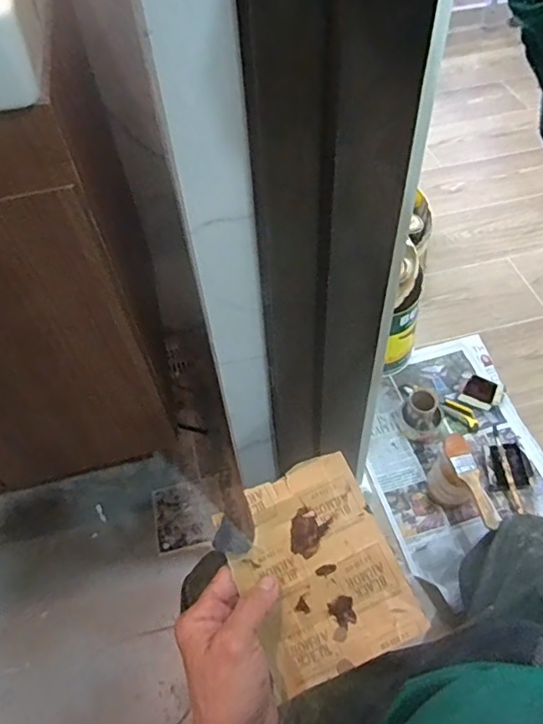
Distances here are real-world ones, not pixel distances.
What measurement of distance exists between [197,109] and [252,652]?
344 mm

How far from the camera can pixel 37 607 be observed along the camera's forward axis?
944 millimetres

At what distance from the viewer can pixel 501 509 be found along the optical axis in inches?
38.42

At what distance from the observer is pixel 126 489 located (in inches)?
41.90

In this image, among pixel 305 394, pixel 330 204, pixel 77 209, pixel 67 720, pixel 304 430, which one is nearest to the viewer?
pixel 330 204

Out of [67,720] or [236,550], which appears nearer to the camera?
[236,550]

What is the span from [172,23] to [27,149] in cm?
23.1

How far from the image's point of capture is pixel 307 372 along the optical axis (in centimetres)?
56.4

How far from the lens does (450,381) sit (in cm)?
113.8

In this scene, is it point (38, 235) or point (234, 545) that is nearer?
point (234, 545)

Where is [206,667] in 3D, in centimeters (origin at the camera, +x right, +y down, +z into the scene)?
(-4.1, 19.3, 34.5)

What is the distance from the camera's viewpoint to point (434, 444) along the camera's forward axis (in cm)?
105.9

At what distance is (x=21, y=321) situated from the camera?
0.601 m

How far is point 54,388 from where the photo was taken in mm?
697

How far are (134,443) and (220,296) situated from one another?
42.5 cm

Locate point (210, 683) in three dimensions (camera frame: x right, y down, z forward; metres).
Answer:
(-0.038, 0.200, 0.340)

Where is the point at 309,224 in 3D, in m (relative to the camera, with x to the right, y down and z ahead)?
(0.029, -0.103, 0.411)

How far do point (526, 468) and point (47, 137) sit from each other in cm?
95.3

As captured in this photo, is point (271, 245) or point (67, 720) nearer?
point (271, 245)

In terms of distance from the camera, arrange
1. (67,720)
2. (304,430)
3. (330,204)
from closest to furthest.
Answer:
1. (330,204)
2. (304,430)
3. (67,720)

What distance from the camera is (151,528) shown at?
1025 millimetres

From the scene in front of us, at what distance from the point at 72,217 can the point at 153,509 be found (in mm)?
678

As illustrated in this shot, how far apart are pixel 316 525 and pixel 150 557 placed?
2.223 ft
